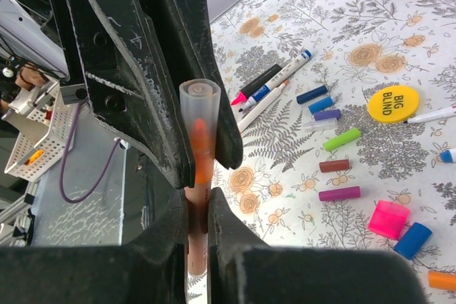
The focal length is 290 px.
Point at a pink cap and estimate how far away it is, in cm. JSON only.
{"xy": [391, 214], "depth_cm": 26.5}
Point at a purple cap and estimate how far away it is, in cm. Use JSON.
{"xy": [349, 193], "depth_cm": 30.2}
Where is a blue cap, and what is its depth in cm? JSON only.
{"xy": [414, 239], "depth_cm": 24.7}
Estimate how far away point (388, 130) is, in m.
0.32
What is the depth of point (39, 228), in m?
0.71
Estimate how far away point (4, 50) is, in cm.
78.4
